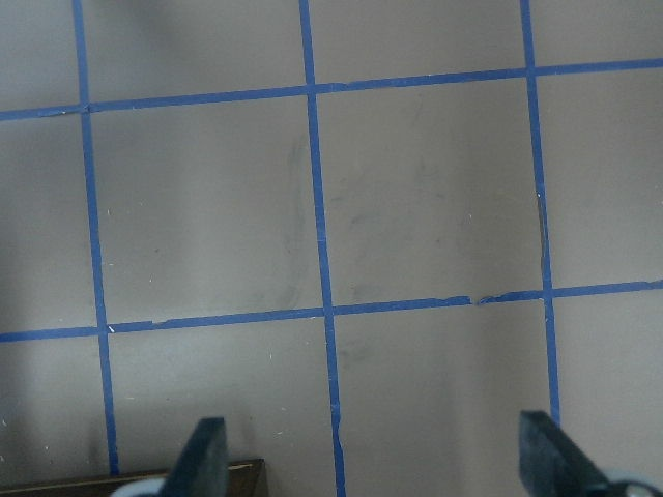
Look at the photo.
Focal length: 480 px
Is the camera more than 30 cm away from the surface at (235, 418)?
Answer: Yes
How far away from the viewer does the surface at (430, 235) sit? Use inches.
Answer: The estimated depth of the surface at (430, 235) from the camera is 20.4 in.
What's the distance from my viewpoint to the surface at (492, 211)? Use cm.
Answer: Along the camera's viewing axis, the surface at (492, 211) is 51.8 cm out.
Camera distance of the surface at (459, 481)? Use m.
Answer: From where the picture was taken, the surface at (459, 481) is about 0.523 m away.
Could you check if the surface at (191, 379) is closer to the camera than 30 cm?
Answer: No
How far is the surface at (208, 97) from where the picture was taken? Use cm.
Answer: The estimated depth of the surface at (208, 97) from the camera is 51.2 cm.
